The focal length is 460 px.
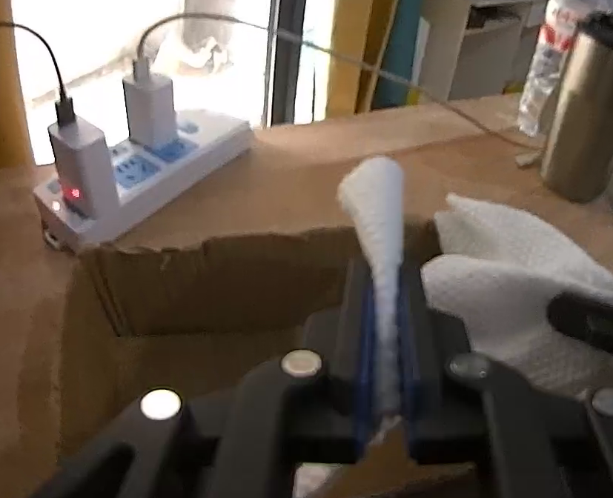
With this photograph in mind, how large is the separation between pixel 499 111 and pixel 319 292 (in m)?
0.367

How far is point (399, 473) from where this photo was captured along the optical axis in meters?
0.204

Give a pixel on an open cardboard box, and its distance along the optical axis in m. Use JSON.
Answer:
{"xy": [207, 279], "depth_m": 0.232}

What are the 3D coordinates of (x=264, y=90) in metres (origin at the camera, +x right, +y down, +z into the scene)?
(-0.140, -0.485, 1.345)

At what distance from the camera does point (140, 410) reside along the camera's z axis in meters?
0.069

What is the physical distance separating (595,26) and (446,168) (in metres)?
0.187

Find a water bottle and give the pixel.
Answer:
(563, 41)

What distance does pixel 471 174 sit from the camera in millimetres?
391

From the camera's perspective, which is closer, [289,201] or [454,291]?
[454,291]

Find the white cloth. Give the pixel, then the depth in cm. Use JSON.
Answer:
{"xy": [382, 218], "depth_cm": 13.1}

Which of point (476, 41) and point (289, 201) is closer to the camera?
point (289, 201)

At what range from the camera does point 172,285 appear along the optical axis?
22.9 cm

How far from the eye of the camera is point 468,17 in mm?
1067

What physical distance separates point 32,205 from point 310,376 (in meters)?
0.337

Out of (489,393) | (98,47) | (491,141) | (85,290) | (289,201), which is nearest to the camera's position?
(489,393)

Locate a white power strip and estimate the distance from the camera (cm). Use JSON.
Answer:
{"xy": [141, 167], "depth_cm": 32.7}

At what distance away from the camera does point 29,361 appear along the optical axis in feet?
0.755

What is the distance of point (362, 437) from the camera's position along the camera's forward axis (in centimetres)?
7.1

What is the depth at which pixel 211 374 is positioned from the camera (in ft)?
0.773

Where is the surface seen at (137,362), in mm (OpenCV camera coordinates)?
(-94, 65, 236)

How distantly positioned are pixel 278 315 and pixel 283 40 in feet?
3.641
